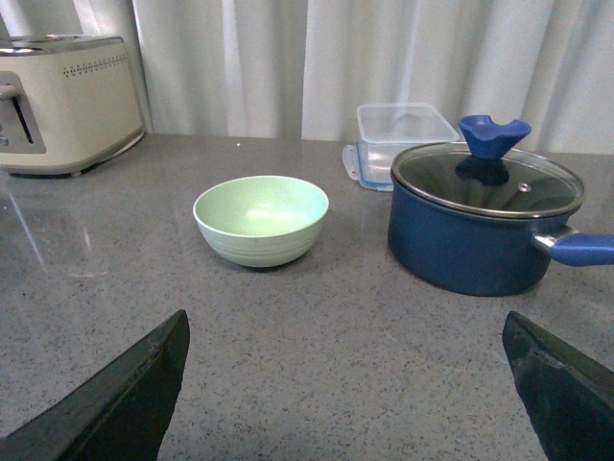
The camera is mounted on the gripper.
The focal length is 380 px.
Operator: Is the dark blue lidded pot at pixel (x=484, y=226) within a radius of 50 cm around the gripper fingertips? Reply YES or NO.
Robot: YES
